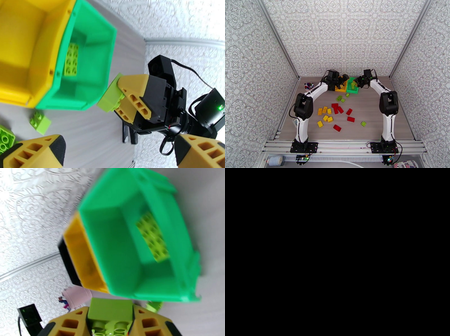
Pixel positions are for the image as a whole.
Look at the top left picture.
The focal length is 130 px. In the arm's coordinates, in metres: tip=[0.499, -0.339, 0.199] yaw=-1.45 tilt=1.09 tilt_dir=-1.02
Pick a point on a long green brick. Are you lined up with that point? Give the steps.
Long green brick: at (71, 60)
Going straight down, the gripper lands at: (25, 106)
Error right in the picture ≈ 0.089 m
Error up in the picture ≈ 0.079 m
Picture right, in the arm's axes = (cos(yaw), sin(yaw)) = (cos(-1.45), sin(-1.45)) = (0.121, -0.993)
Picture up, in the arm's axes = (-sin(yaw), cos(yaw)) = (0.993, 0.121)
Move = error right × picture right + error up × picture up = 0.089 × (0.121, -0.993) + 0.079 × (0.993, 0.121) = (0.089, -0.079) m
New position = tip + move = (0.499, -0.339) + (0.089, -0.079) = (0.588, -0.418) m
Distance to move = √(0.089² + (-0.079)²) = 0.119 m
Lined up (within 0.02 m)? 0.119 ≥ 0.02, so no
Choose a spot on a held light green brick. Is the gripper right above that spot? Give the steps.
Held light green brick: at (111, 96)
Going straight down, the gripper lands at: (25, 106)
Error right in the picture ≈ 0.062 m
Error up in the picture ≈ 0.025 m
Picture right, in the arm's axes = (cos(yaw), sin(yaw)) = (cos(-1.45), sin(-1.45)) = (0.121, -0.993)
Picture up, in the arm's axes = (-sin(yaw), cos(yaw)) = (0.993, 0.121)
Move = error right × picture right + error up × picture up = 0.062 × (0.121, -0.993) + 0.025 × (0.993, 0.121) = (0.032, -0.059) m
New position = tip + move = (0.499, -0.339) + (0.032, -0.059) = (0.531, -0.398) m
Distance to move = √(0.032² + (-0.059)²) = 0.067 m
Lined up (within 0.02 m)? 0.067 ≥ 0.02, so no
